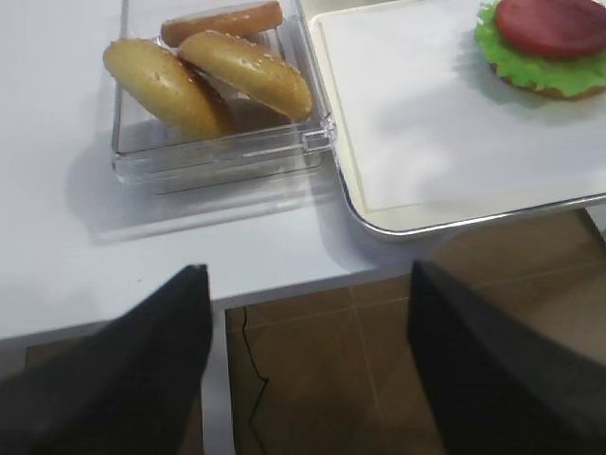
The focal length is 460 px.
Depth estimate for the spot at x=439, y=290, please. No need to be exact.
approx. 10 centimeters
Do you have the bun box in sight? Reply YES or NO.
YES
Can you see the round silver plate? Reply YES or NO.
NO
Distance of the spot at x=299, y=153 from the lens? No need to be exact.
approx. 29 centimeters
